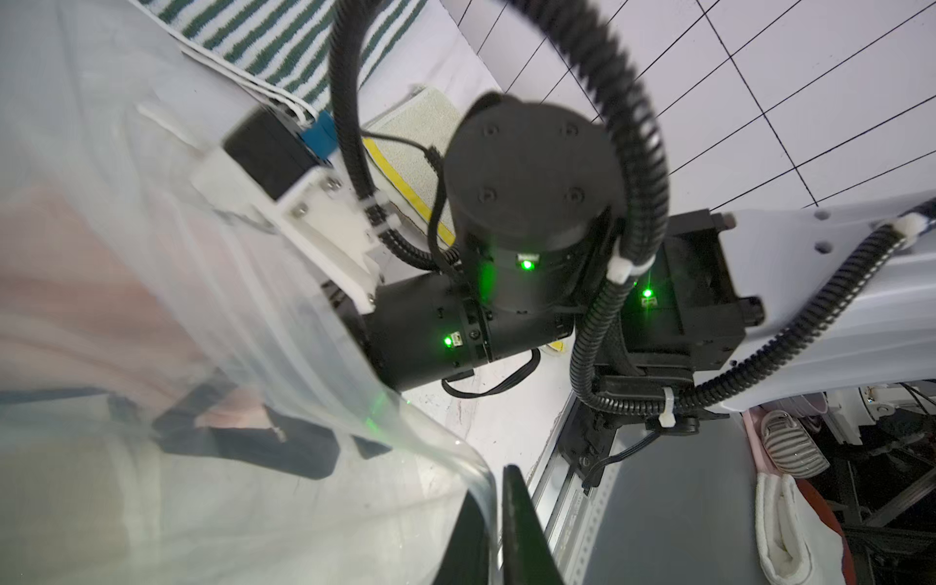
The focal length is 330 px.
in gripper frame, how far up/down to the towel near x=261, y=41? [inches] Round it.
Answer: up: 6 inches
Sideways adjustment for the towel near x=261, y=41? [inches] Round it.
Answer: left: 8 inches
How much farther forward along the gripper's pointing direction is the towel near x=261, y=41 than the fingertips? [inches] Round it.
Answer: 13 inches
